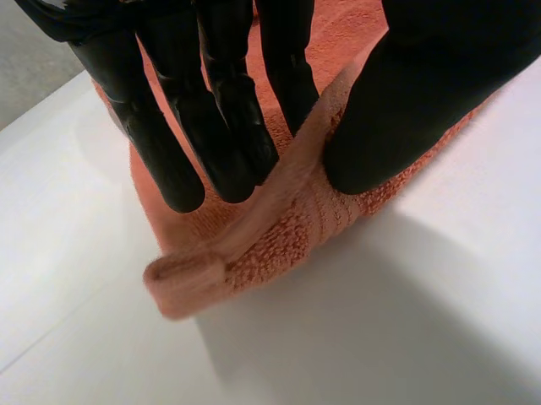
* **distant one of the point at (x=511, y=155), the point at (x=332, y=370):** The point at (x=511, y=155).
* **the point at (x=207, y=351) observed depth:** 0.161 meters.
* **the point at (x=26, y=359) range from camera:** 0.188 meters.
